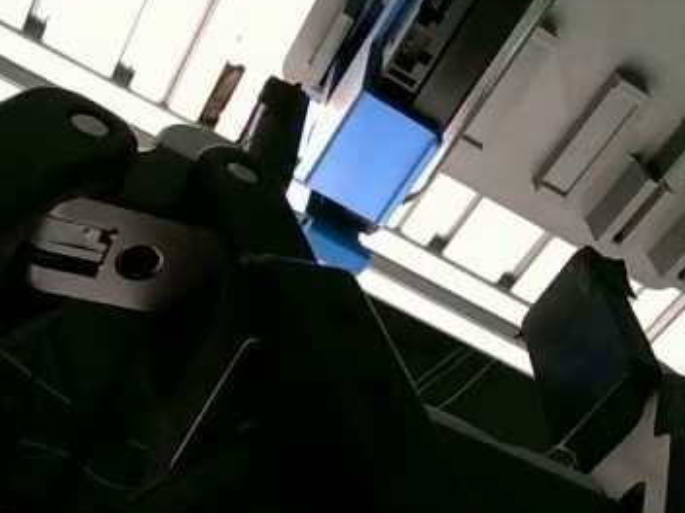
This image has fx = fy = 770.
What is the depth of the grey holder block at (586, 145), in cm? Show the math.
Actual size: about 5.3 cm
Endpoints: (551, 190), (633, 86)
Apparent size = sqrt((633 - 551)^2 + (190 - 86)^2) = 132 px
Depth = focal length * actual size / apparent size = 770 * 5.3 / 132 = 30.9 cm
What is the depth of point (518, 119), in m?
0.320
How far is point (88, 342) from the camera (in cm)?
136.1
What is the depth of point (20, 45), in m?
0.320
